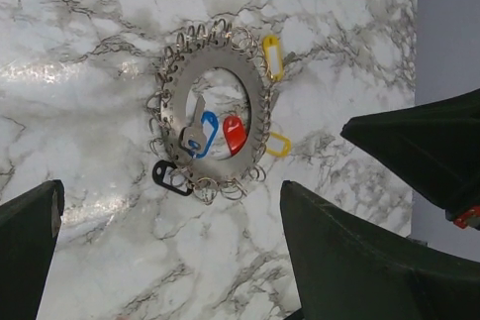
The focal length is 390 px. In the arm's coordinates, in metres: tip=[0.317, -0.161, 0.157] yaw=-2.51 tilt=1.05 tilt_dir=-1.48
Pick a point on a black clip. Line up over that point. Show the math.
Black clip: at (160, 172)
Going straight down, the gripper lands at: (33, 164)
Offset right in the picture ≈ 0.105 m
Offset up in the picture ≈ -0.014 m
Picture right, in the arm's axes = (cos(yaw), sin(yaw)) = (cos(-2.51), sin(-2.51)) = (-0.807, -0.590)
Picture up, in the arm's axes = (-sin(yaw), cos(yaw)) = (0.590, -0.807)
Move = offset right × picture right + offset up × picture up = 0.105 × (-0.807, -0.590) + (-0.014) × (0.590, -0.807) = (-0.093, -0.051) m
New position = tip + move = (0.317, -0.161) + (-0.093, -0.051) = (0.224, -0.212) m
Length of the move = √((-0.093)² + (-0.051)²) = 0.106 m
Lined up before moving (within 0.02 m)? 0.106 ≥ 0.02, so no
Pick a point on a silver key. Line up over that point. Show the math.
Silver key: at (194, 138)
Going straight down, the gripper lands at: (33, 164)
Offset right in the picture ≈ 0.137 m
Offset up in the picture ≈ 0.014 m
Picture right, in the arm's axes = (cos(yaw), sin(yaw)) = (cos(-2.51), sin(-2.51)) = (-0.807, -0.590)
Picture up, in the arm's axes = (-sin(yaw), cos(yaw)) = (0.590, -0.807)
Move = offset right × picture right + offset up × picture up = 0.137 × (-0.807, -0.590) + 0.014 × (0.590, -0.807) = (-0.102, -0.092) m
New position = tip + move = (0.317, -0.161) + (-0.102, -0.092) = (0.215, -0.253) m
Length of the move = √((-0.102)² + (-0.092)²) = 0.137 m
Lined up before moving (within 0.02 m)? 0.137 ≥ 0.02, so no
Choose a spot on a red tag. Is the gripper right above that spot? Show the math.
Red tag: at (236, 135)
Going straight down, the gripper lands at: (33, 164)
Offset right in the picture ≈ 0.195 m
Offset up in the picture ≈ 0.016 m
Picture right, in the arm's axes = (cos(yaw), sin(yaw)) = (cos(-2.51), sin(-2.51)) = (-0.807, -0.590)
Picture up, in the arm's axes = (-sin(yaw), cos(yaw)) = (0.590, -0.807)
Move = offset right × picture right + offset up × picture up = 0.195 × (-0.807, -0.590) + 0.016 × (0.590, -0.807) = (-0.148, -0.128) m
New position = tip + move = (0.317, -0.161) + (-0.148, -0.128) = (0.169, -0.289) m
Length of the move = √((-0.148)² + (-0.128)²) = 0.196 m
Lined up (within 0.02 m)? 0.196 ≥ 0.02, so no
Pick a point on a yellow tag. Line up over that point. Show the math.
Yellow tag: at (270, 44)
Going straight down, the gripper lands at: (33, 164)
Offset right in the picture ≈ 0.246 m
Offset up in the picture ≈ 0.111 m
Picture right, in the arm's axes = (cos(yaw), sin(yaw)) = (cos(-2.51), sin(-2.51)) = (-0.807, -0.590)
Picture up, in the arm's axes = (-sin(yaw), cos(yaw)) = (0.590, -0.807)
Move = offset right × picture right + offset up × picture up = 0.246 × (-0.807, -0.590) + 0.111 × (0.590, -0.807) = (-0.133, -0.235) m
New position = tip + move = (0.317, -0.161) + (-0.133, -0.235) = (0.184, -0.396) m
Length of the move = √((-0.133)² + (-0.235)²) = 0.270 m
Lined up before moving (within 0.02 m)? 0.270 ≥ 0.02, so no
